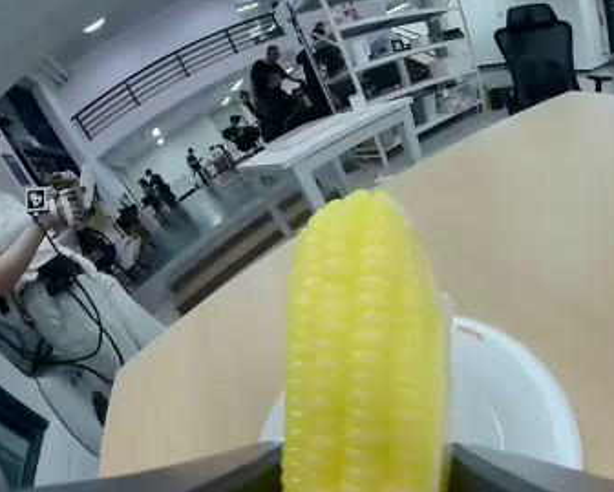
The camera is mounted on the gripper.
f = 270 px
the point at [413, 72] distance to camera: 3752 mm
larger camera distance the point at [503, 233] or the point at [381, 119]: The point at [381, 119]
the point at [260, 359] distance from the point at [503, 233]: 223 mm
depth of the point at [260, 359]: 210 mm
depth of the point at [583, 341]: 91 mm
